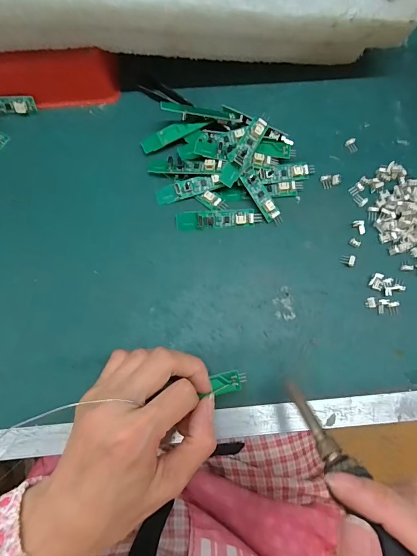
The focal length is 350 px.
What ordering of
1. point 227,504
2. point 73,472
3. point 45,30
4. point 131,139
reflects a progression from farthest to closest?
1. point 227,504
2. point 131,139
3. point 45,30
4. point 73,472

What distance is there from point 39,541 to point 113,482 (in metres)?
0.058

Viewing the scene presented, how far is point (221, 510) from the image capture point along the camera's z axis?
1.143 ft

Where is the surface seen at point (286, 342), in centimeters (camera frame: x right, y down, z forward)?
(5.9, 4.8, 26.4)

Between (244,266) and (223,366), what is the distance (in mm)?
80

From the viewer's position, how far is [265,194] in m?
0.284

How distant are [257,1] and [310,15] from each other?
0.042 meters

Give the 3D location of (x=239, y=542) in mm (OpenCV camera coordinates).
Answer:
(29, 252, 333)

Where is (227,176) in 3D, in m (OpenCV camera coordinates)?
(0.015, -0.080, 0.276)

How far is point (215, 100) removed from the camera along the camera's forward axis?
0.307m

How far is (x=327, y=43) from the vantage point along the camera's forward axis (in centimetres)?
28.0

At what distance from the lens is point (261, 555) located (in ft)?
1.082

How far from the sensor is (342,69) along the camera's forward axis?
326 millimetres

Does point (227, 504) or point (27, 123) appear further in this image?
point (227, 504)

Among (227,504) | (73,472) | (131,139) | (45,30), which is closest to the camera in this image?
(73,472)

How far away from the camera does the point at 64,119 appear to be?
303mm

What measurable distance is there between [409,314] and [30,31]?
13.79 inches

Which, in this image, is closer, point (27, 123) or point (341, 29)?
point (341, 29)

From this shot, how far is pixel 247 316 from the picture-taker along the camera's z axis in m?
0.271

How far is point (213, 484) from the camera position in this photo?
0.359 metres

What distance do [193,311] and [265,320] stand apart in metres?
0.056

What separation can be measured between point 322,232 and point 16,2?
0.266 metres
